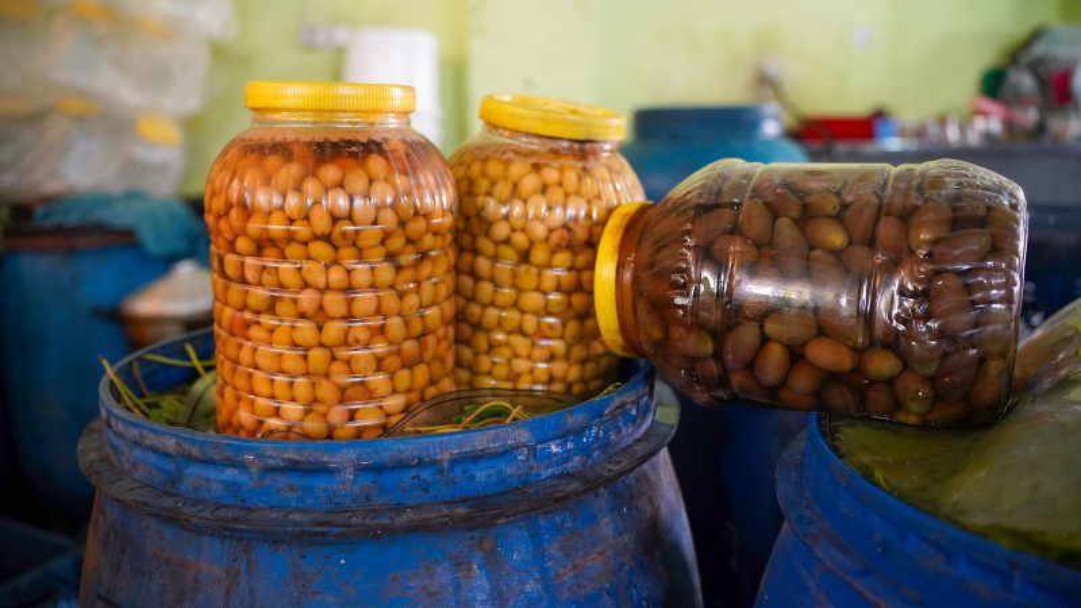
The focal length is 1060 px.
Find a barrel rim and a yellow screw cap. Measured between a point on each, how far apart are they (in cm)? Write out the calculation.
Barrel rim: at (366, 514), depth ≈ 65.9 cm
Yellow screw cap: at (330, 96), depth ≈ 71.0 cm
Difference across the image ≈ 27.2 cm
Depth difference = 71.0 − 65.9 = 5.1 cm
Distance = √(difference across the image² + depth difference²) = √(27.2² + 5.1²) = 27.7 cm
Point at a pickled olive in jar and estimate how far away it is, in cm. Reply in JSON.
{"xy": [826, 289], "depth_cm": 66.5}
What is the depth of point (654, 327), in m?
0.733
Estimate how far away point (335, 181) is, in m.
0.706
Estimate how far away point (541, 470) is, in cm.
69.5
